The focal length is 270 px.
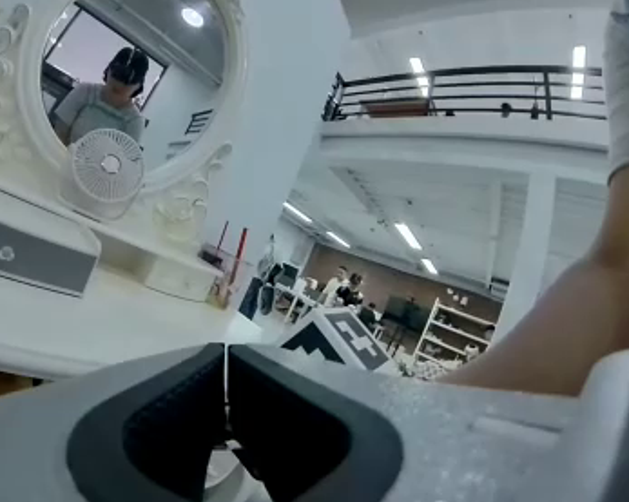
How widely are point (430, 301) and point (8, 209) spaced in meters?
6.483

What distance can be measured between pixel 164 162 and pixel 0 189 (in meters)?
0.390

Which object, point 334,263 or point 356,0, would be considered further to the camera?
point 334,263

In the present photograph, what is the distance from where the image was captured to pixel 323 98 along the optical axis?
3.355 ft

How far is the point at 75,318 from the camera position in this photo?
0.250 metres

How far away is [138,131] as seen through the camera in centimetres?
51.9

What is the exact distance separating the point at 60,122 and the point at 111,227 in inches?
10.31

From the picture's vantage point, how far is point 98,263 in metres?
0.445

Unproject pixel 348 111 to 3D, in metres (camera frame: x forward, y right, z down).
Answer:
(3.698, 0.568, -1.940)

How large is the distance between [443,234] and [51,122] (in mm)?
5121

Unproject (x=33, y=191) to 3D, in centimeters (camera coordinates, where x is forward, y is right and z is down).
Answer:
(33.5, -52.4, -10.1)

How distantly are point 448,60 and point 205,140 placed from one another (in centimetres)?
495.5

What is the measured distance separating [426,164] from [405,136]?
38.3cm

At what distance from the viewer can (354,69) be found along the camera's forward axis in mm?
4515

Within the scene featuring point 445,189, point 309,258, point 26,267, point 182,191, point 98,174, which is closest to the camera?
point 26,267

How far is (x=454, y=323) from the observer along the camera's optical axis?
231.77 inches

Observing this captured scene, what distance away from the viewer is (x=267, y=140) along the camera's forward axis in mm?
823

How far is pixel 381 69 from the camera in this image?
439.8 cm

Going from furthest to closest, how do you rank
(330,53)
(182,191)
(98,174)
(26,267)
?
(330,53)
(182,191)
(98,174)
(26,267)

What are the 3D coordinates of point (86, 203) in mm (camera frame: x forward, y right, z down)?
(379, -409, -78)

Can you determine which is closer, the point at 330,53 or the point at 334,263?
the point at 330,53

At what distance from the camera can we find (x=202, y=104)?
2.090ft

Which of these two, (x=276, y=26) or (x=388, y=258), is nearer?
(x=276, y=26)
